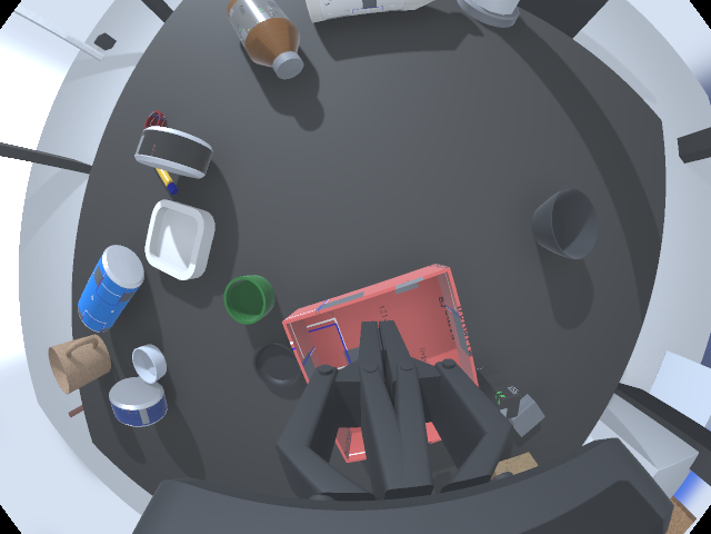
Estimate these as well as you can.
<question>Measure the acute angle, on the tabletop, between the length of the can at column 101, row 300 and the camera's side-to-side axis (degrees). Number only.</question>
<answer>36</answer>
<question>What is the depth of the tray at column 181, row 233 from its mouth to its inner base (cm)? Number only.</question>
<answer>1.3</answer>
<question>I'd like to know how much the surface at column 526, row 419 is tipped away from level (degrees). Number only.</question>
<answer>1</answer>
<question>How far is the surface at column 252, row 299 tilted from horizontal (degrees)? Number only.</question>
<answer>0</answer>
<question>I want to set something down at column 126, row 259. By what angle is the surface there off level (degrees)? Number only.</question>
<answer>90</answer>
